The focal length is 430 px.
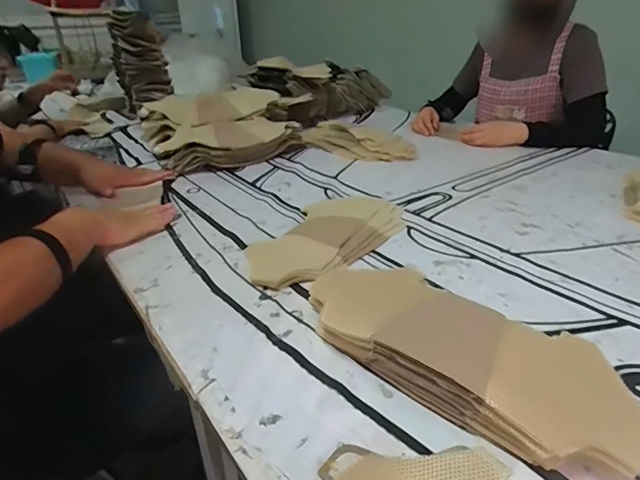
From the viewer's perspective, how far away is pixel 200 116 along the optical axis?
110.5 centimetres

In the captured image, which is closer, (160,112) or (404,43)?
(160,112)

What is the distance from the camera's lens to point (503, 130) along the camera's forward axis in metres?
1.17

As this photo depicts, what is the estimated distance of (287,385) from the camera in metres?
0.44

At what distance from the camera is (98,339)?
29.83 inches

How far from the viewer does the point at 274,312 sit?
0.54m

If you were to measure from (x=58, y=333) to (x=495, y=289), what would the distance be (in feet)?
2.25

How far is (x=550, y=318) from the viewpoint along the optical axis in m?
0.54

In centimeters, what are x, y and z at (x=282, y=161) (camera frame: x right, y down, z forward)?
(-9.6, -20.2, 110.7)

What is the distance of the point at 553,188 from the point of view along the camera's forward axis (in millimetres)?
890

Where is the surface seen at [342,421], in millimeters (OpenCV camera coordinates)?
(21, 167, 399)

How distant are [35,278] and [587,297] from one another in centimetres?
70.1

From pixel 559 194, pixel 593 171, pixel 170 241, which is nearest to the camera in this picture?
pixel 170 241

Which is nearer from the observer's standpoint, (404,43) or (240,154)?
(240,154)

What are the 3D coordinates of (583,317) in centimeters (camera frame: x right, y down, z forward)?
(32.7, 9.6, 53.3)

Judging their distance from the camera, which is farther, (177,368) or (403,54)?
(403,54)

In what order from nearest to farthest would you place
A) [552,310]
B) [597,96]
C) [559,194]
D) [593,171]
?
[552,310]
[559,194]
[593,171]
[597,96]

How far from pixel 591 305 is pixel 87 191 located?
3.309ft

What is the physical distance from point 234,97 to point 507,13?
34.62 inches

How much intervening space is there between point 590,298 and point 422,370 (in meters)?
0.32

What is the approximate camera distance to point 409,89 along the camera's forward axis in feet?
7.74

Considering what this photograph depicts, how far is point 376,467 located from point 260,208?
601 mm

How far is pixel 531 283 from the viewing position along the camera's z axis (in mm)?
598
